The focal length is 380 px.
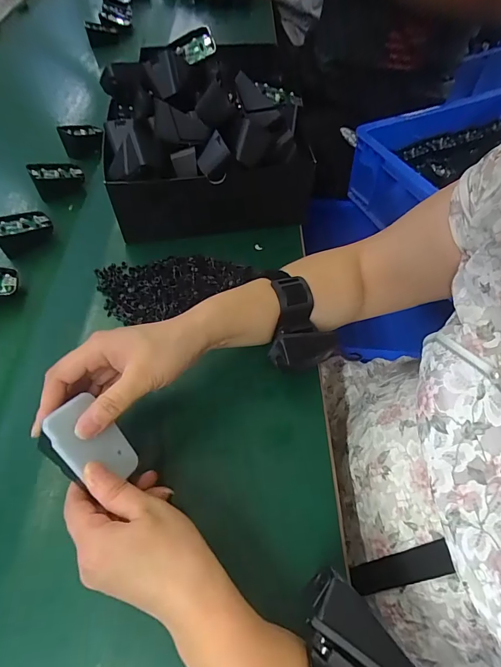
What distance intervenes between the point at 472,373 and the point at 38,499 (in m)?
0.362

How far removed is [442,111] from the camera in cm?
71.3

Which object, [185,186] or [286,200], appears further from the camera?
[286,200]

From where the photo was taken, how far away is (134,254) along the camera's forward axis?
48.8 cm

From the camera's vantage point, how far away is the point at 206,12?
36.57 inches

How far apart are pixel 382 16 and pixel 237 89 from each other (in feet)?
1.286

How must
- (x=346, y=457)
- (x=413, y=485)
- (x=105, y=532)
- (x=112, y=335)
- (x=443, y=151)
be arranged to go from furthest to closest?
(x=443, y=151) > (x=346, y=457) > (x=413, y=485) > (x=112, y=335) > (x=105, y=532)

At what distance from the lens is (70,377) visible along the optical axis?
27.2 centimetres

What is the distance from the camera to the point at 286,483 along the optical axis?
317 mm

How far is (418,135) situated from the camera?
72.4cm

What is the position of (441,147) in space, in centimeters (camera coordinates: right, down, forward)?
(37.1, -36.0, 73.0)

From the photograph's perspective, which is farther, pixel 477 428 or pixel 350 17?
pixel 350 17

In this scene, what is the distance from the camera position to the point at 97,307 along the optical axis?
0.413 m

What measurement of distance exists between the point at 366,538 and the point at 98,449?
254mm

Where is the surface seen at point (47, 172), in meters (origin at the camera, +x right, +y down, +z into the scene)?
(-0.275, -0.218, 0.508)

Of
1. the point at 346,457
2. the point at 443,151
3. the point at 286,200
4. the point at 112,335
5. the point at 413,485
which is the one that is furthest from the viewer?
the point at 443,151

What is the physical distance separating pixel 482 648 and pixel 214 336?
31.5 cm

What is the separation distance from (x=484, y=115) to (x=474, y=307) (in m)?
0.689

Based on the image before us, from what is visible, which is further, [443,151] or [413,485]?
[443,151]

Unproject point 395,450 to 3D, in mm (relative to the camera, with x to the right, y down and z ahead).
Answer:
(132, 107, 344)

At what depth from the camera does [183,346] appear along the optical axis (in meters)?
0.291

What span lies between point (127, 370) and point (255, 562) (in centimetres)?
17.1

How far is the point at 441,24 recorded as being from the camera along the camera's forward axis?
0.642 m
